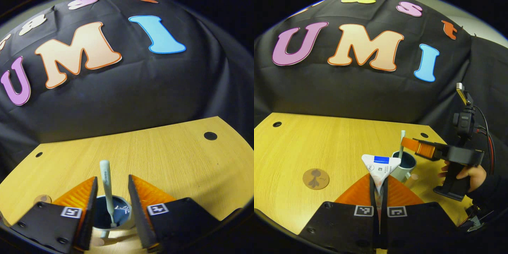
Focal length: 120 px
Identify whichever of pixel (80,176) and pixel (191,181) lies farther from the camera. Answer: pixel (80,176)
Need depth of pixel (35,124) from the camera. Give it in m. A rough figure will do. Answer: 0.47
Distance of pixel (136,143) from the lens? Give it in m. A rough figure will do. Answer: 0.43
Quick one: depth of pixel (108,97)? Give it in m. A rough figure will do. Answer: 0.46
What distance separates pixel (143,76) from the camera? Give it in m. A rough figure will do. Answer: 0.40
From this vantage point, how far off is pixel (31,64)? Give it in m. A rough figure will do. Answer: 0.31
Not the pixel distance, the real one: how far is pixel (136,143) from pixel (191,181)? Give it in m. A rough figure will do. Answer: 0.26
